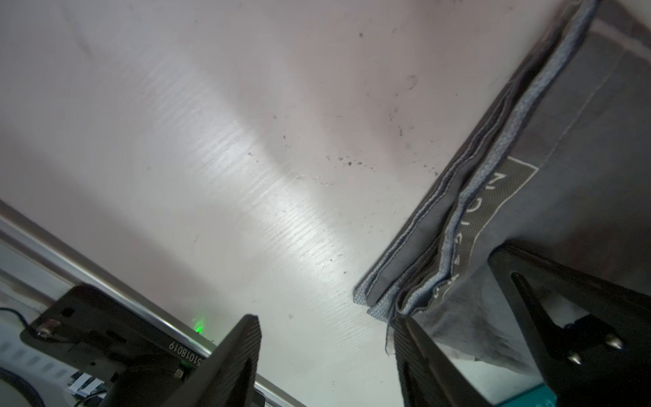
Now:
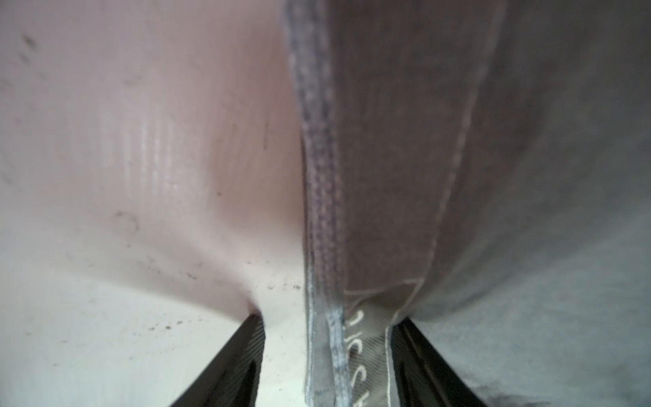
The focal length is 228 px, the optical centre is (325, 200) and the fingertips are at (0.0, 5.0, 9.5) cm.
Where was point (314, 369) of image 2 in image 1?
[395, 250]
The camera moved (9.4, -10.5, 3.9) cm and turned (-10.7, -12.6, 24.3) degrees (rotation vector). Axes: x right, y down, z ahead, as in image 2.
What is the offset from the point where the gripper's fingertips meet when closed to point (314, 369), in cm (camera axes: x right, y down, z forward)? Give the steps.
In image 1: (395, 250)
Lens distortion: small
With the camera's turn undone = (395, 250) rotated by (10.7, 12.6, -24.3) degrees = (459, 163)
Parallax in y = 163 - 369 = -206 px
Pixels from centre = 163 - 200 = -37 px
Depth = (focal length * move down - pixels from centre * move ahead) / parallax = (228 * (-10.5) - (-37) * 3.9) / (-206) = (-2394 - (-144.3)) / (-206) = -2249.7 / (-206) = 10.9 cm
Right of the camera: about -0.5 cm
Down from the camera: about 7.6 cm
From the fingertips = (right, down, depth) - fingertips = (-0.5, 7.6, 10.9) - (0.0, 5.0, 9.5) = (-0.5, 2.6, 1.4) cm
Is that point where the fingertips would close? no
